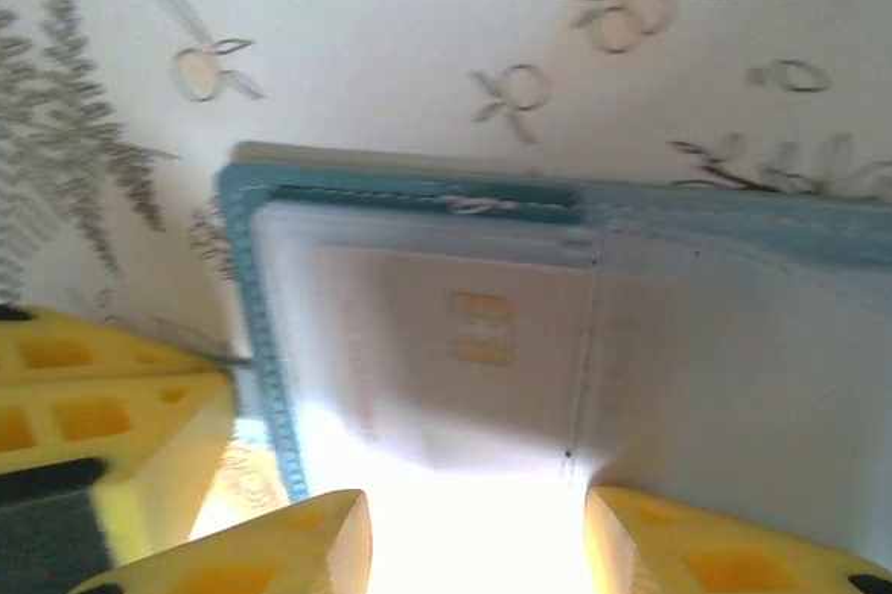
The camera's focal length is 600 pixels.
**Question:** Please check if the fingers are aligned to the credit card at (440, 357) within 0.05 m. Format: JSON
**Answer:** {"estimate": true}

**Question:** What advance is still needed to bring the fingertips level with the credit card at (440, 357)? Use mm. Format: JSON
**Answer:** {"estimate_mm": 8}

